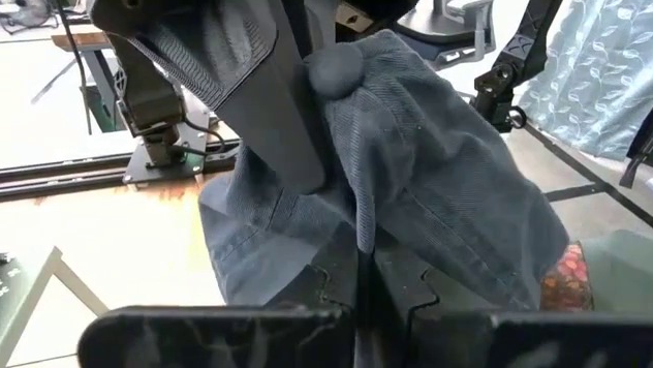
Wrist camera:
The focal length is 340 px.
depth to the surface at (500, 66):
23 inches
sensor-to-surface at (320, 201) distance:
4 inches
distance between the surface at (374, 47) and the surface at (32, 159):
29 inches
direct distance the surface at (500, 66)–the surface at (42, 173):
32 inches
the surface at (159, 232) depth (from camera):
19 inches
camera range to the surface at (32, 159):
24 inches
